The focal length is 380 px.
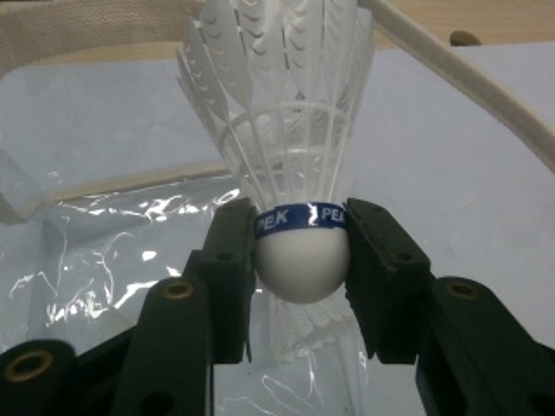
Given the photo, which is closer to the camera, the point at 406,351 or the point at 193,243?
the point at 406,351

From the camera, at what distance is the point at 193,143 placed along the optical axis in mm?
330

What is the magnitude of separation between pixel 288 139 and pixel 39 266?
0.869 feet

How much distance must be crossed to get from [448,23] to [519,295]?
1.174ft

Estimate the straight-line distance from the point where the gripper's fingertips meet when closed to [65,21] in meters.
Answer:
0.151

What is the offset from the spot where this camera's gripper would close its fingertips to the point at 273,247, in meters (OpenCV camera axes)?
(-0.006, 0.001, -0.028)

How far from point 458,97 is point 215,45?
419mm

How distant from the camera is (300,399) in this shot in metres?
0.280

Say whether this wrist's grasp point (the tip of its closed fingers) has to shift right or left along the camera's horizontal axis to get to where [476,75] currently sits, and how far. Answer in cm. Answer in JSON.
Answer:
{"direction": "right", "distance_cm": 6.7}

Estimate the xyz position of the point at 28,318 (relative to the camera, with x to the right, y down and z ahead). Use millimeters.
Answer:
(-176, 78, 257)

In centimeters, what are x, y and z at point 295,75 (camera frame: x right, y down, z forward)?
(0.4, -2.8, 7.9)

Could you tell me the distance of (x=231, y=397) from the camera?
0.269 metres

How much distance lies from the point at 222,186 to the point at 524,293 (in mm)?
298

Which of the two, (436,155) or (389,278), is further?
(436,155)

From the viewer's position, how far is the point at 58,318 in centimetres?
26.1

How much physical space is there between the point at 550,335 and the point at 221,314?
1.283 feet

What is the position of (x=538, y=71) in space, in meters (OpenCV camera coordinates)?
(0.323, -0.169, 0.477)

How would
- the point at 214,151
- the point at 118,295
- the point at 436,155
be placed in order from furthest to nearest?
the point at 436,155 → the point at 214,151 → the point at 118,295

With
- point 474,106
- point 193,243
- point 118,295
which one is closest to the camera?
point 118,295

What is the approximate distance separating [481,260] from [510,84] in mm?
236

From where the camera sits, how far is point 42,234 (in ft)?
0.903

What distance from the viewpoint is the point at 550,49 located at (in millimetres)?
498

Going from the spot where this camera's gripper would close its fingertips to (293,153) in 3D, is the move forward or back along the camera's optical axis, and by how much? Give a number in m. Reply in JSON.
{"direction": "back", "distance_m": 0.032}

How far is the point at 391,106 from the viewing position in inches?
15.71

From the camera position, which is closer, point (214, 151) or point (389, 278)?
point (389, 278)

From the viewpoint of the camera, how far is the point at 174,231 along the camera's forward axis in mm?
300

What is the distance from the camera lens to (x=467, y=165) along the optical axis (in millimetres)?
397
